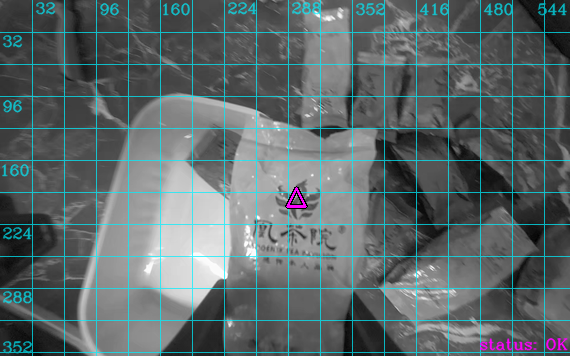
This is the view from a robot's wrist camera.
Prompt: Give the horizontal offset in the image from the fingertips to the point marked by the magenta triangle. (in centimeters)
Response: right 0.5 cm

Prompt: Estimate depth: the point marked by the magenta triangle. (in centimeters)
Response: roughly 7.1 cm

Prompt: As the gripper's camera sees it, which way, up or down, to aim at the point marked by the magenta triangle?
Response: up

